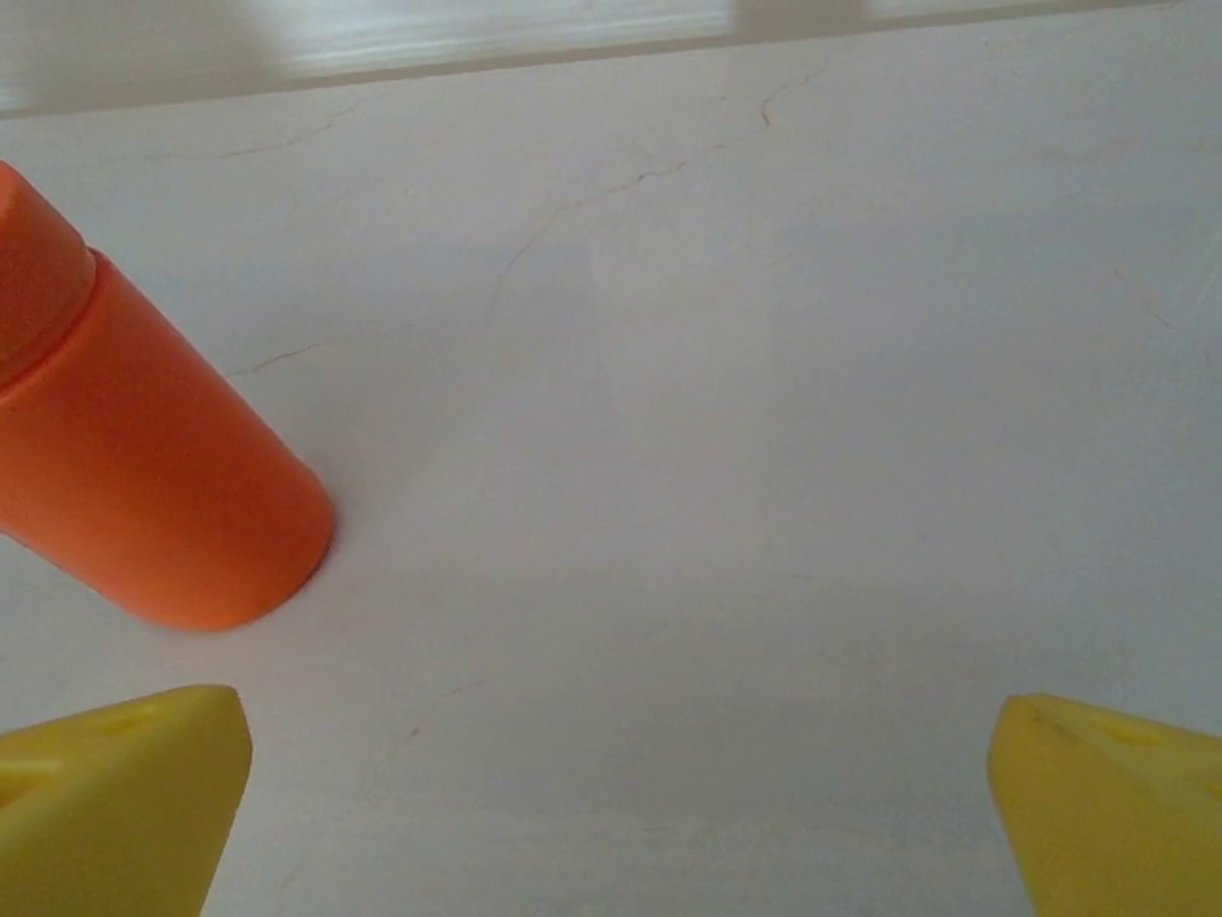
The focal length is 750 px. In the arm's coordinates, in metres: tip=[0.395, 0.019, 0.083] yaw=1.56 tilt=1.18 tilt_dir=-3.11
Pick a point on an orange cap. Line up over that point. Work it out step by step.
Orange cap: pixel (44, 256)
Going straight down, the gripper lands at: (659, 862)
Offset right in the picture ~ -0.096 m
Offset up in the picture ~ 0.074 m
Picture right, in the arm's axes = (cos(yaw), sin(yaw)) = (cos(1.56), sin(1.56)) = (0.011, 1.000)
Picture up, in the arm's axes = (-sin(yaw), cos(yaw)) = (-1.000, 0.011)
Move = offset right * picture right + offset up * picture up = -0.096 * (0.011, 1.000) + 0.074 * (-1.000, 0.011) = (-0.075, -0.095) m
Target = tip + move = (0.395, 0.019) + (-0.075, -0.095) = (0.320, -0.076) m
Length of the move = sqrt((-0.075)**2 + (-0.095)**2) = 0.121 m
Lined up before the move (within 0.02 m)? 0.121 >= 0.02, so no
